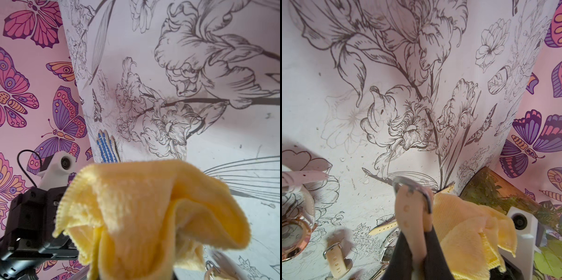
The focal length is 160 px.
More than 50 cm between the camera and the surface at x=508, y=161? Yep
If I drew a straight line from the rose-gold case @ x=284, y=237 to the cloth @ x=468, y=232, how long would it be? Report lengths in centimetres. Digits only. 15.9
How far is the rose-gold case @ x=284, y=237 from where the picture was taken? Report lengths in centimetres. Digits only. 12.6
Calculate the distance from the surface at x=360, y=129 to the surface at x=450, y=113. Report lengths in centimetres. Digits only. 12.7
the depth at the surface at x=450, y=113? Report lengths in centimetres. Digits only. 21.9
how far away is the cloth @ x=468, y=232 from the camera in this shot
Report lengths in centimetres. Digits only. 15.3
